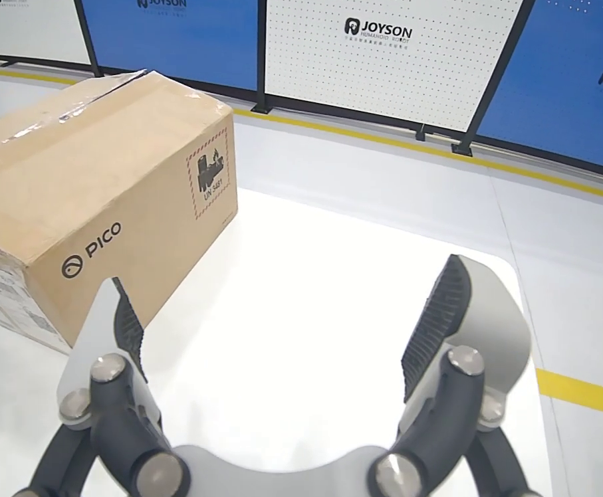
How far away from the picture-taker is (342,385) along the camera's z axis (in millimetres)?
338

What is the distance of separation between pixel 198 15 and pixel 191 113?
229.2 cm

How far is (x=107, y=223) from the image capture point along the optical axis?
0.854 ft

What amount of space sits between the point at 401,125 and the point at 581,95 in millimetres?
1060

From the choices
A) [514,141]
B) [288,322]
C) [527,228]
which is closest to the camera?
[288,322]

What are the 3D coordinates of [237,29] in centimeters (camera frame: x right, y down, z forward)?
(-43.7, -144.3, 211.1)

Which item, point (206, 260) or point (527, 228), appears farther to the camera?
point (527, 228)

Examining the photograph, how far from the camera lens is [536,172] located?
2.089 m

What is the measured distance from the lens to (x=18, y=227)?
0.740 feet

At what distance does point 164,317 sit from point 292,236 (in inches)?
8.18

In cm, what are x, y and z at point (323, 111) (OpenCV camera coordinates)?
(14.8, -96.6, 235.4)

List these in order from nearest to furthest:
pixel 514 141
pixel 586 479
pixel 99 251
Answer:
1. pixel 99 251
2. pixel 586 479
3. pixel 514 141

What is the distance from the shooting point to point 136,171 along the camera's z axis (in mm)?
286

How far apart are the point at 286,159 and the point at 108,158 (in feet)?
5.498

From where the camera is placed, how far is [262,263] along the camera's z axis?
0.446m

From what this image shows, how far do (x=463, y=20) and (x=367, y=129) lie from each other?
2.732 feet

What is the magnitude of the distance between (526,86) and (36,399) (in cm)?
253.4

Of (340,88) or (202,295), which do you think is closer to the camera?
(202,295)

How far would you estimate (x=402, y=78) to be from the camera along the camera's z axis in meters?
2.081

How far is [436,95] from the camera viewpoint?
209.2 cm

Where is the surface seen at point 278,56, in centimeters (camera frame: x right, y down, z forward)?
(-17.0, -128.2, 217.5)

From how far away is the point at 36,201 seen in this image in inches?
9.55

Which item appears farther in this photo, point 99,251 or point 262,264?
point 262,264
